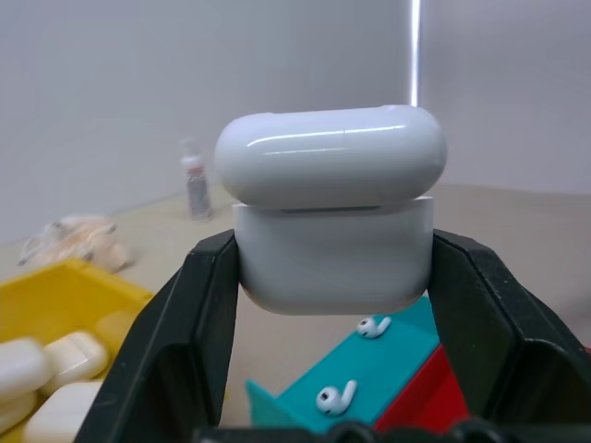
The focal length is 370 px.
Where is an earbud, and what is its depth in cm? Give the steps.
Location: (331, 403)
Endpoints: (317, 405), (353, 395)
Apparent size = √((353 - 317)² + (405 - 395)²) = 37 px
Real size ≈ 2.3 cm
Depth = focal length × real size / apparent size = 370 × 2.3 / 37 = 23.0 cm
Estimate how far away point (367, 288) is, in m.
0.09
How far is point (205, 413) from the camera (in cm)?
6.9
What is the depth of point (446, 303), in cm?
8.3
